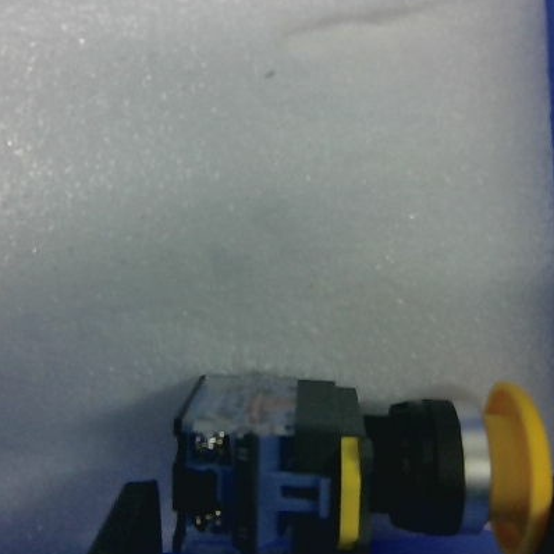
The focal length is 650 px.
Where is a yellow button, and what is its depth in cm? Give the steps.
Position in the image: (350, 476)
Edges: (349, 549), (352, 438)
Size in pixels = sqrt((352 - 349)^2 + (549 - 438)^2) = 111 px
True size: about 2.2 cm
Depth = focal length * true size / size in pixels = 650 * 2.2 / 111 = 12.9 cm
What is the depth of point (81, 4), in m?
0.156
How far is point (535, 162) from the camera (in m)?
0.161
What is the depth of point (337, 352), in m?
0.165
